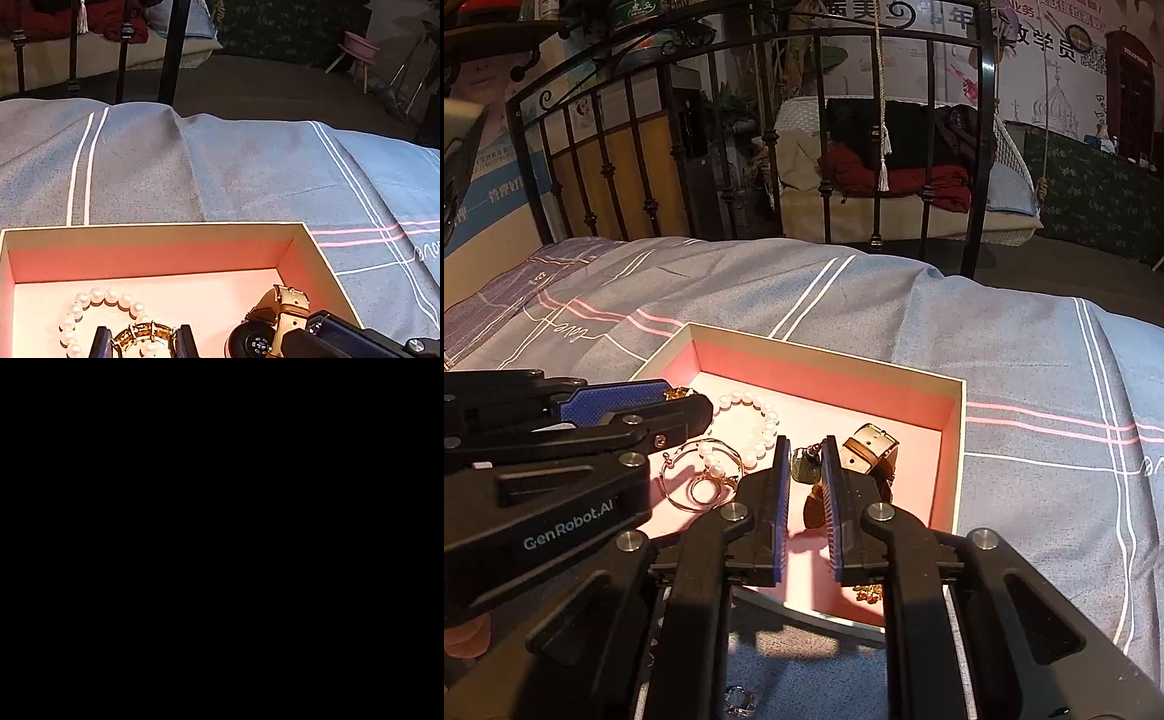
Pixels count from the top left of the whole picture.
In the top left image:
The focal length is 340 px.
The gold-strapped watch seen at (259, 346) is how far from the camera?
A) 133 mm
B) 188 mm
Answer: B)
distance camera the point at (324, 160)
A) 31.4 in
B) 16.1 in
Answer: B)
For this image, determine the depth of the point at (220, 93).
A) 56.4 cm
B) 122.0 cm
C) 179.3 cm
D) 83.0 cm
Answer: C)
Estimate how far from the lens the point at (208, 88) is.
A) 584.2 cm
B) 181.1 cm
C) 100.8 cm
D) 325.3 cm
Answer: B)
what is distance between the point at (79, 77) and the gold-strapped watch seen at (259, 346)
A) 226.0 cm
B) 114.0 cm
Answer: B)
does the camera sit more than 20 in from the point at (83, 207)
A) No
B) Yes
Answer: A)
